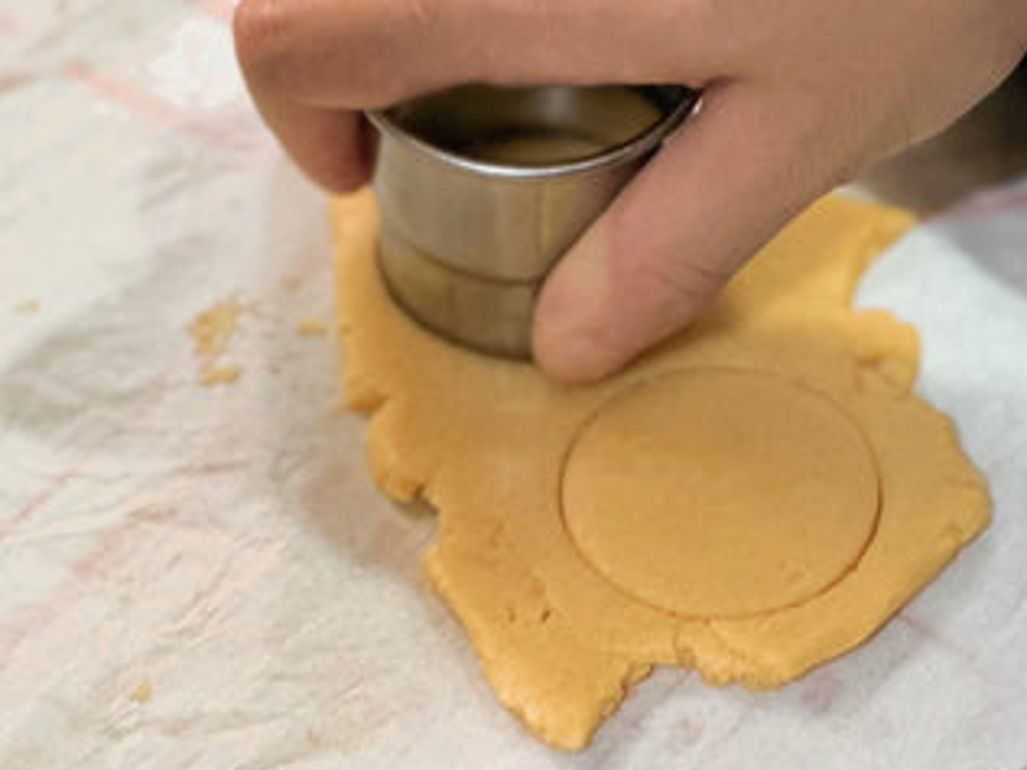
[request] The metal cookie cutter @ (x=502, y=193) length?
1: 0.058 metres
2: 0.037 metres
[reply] 1
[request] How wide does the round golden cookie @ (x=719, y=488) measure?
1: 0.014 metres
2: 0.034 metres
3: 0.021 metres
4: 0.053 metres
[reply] 4
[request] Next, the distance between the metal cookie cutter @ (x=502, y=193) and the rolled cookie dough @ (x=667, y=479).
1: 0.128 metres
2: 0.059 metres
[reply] 2
